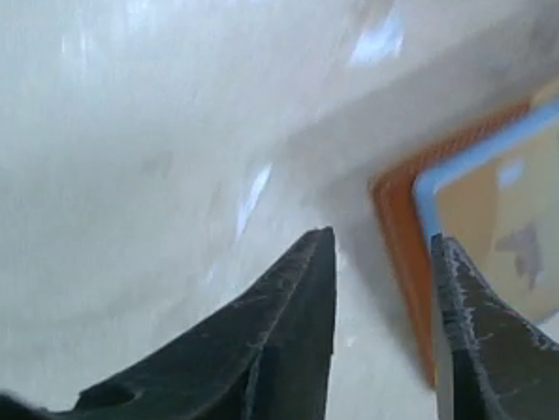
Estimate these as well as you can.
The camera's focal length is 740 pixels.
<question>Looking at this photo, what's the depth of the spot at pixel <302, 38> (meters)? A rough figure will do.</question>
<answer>0.24</answer>
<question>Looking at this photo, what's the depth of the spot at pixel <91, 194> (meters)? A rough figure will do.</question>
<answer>0.24</answer>
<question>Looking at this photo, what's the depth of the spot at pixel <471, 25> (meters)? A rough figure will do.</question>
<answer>0.26</answer>
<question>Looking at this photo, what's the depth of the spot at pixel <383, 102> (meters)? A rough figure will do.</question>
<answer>0.25</answer>
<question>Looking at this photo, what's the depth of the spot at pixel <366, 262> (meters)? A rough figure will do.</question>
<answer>0.26</answer>
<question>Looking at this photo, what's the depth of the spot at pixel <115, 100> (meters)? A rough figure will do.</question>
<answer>0.24</answer>
